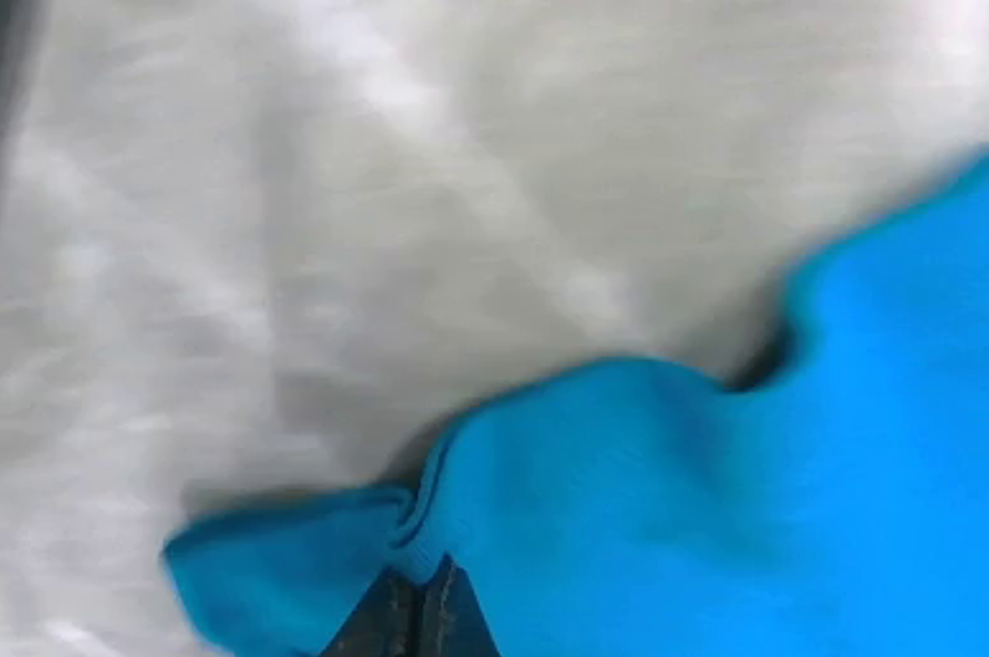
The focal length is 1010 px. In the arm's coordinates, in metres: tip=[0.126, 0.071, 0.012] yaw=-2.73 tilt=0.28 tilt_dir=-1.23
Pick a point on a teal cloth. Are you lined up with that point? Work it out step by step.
Teal cloth: at (952, 551)
Where the gripper would land: (423, 566)
Offset right in the picture ~ 0.081 m
Offset up in the picture ~ 0.002 m
Picture right, in the arm's axes = (cos(yaw), sin(yaw)) = (cos(-2.73), sin(-2.73)) = (-0.916, -0.400)
Picture up, in the arm's axes = (-sin(yaw), cos(yaw)) = (0.400, -0.916)
Move = offset right * picture right + offset up * picture up = 0.081 * (-0.916, -0.400) + 0.002 * (0.400, -0.916) = (-0.073, -0.034) m
Goal = tip + move = (0.126, 0.071) + (-0.073, -0.034) = (0.053, 0.037) m
Length of the move = sqrt((-0.073)**2 + (-0.034)**2) = 0.081 m
Lined up (within 0.02 m)? 0.081 >= 0.02, so no
